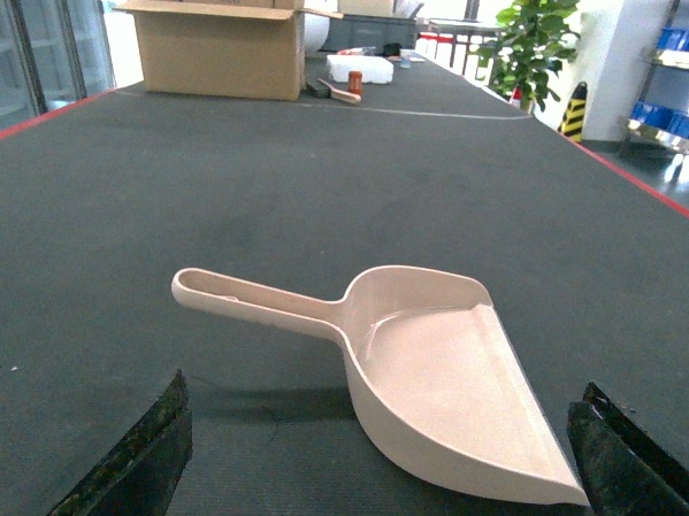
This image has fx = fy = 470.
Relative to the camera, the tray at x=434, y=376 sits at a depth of 38.6 centimeters.
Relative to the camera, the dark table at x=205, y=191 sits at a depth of 74.9 centimeters.
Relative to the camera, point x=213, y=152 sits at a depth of 94.9 centimeters.
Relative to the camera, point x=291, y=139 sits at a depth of 106.6 centimeters.
